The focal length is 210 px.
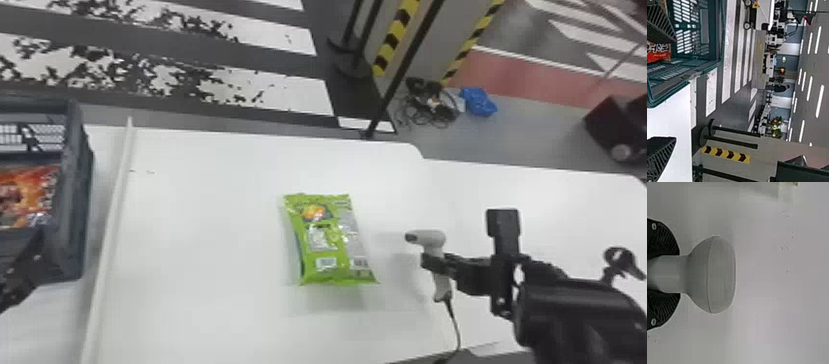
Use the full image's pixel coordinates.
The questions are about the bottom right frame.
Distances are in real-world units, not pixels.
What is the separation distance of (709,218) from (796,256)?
16.1cm

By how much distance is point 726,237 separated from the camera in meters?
0.287

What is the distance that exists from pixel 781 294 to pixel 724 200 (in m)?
0.165

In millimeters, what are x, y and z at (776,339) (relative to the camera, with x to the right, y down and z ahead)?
(60, 105, 331)

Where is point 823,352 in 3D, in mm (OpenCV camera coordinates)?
(158, 148, 387)

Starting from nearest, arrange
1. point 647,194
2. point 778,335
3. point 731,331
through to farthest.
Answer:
point 647,194 → point 731,331 → point 778,335

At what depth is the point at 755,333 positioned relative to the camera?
0.311 m

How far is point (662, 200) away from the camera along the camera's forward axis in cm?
24.6

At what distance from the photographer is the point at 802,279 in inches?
14.15

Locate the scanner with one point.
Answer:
(711,275)

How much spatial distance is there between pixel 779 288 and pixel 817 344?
5.47 inches

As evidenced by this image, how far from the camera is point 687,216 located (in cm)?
26.1

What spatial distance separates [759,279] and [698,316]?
0.103m

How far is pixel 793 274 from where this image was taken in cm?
34.8

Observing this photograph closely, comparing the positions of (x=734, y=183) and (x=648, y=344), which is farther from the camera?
(x=734, y=183)

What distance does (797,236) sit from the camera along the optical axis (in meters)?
0.354

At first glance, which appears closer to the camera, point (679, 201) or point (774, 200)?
point (679, 201)

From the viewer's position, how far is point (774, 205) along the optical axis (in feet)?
1.078
